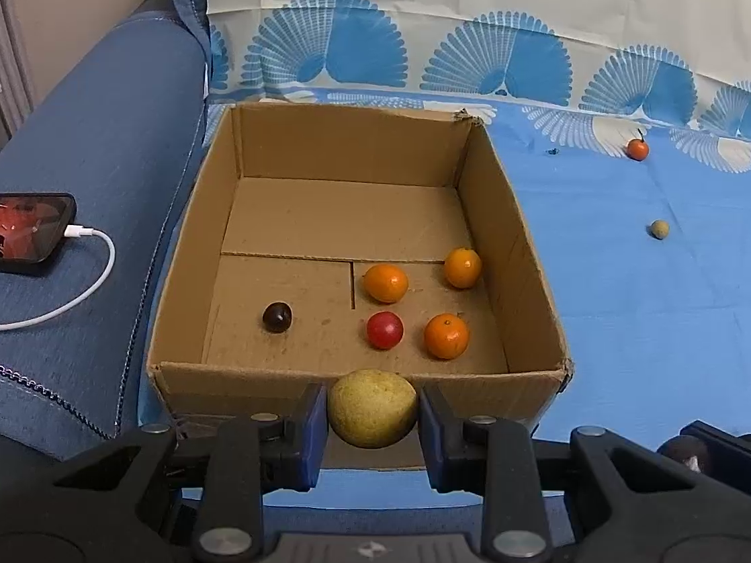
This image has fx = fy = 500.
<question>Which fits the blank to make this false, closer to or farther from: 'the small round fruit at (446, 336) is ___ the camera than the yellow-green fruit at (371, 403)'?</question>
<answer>Closer to.</answer>
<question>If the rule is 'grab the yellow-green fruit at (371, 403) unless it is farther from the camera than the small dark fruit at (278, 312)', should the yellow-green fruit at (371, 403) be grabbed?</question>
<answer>Yes.</answer>
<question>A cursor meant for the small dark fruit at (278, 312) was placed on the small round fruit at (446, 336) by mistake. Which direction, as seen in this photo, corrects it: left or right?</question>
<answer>Left.</answer>
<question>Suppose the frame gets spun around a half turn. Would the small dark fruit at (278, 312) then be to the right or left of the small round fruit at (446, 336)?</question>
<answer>Right.</answer>
